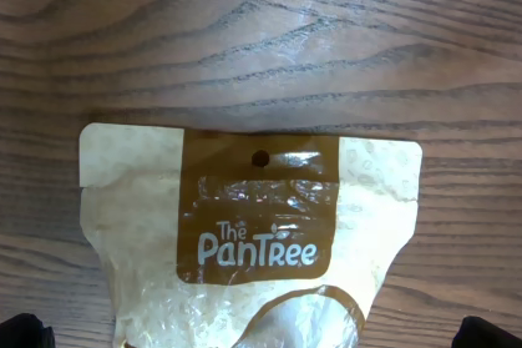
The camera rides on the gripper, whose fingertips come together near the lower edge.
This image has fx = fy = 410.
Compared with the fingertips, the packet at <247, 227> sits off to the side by 4 millimeters to the right.
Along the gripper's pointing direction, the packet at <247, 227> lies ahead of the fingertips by 78 millimeters.
